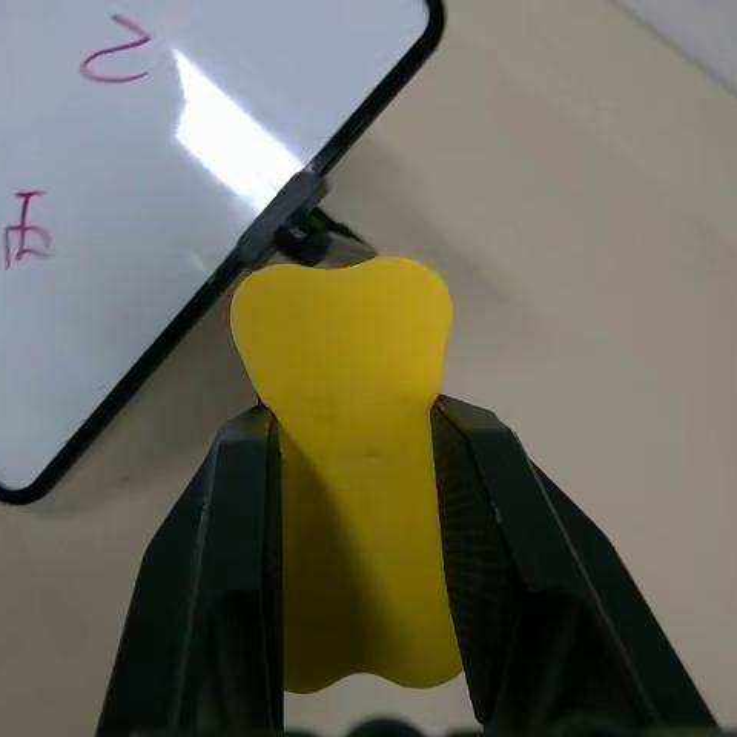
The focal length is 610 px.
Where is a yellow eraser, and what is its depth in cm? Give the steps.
Pixel: (349, 429)
Opposite edges: (339, 268), (358, 673)
Size in pixels = sqrt((358 - 339)^2 + (673 - 268)^2) = 405 px
Real size: about 6.2 cm
Depth = focal length * real size / size in pixels = 610 * 6.2 / 405 = 9.3 cm
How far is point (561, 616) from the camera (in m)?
0.062
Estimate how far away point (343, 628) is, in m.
0.091
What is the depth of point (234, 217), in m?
0.185
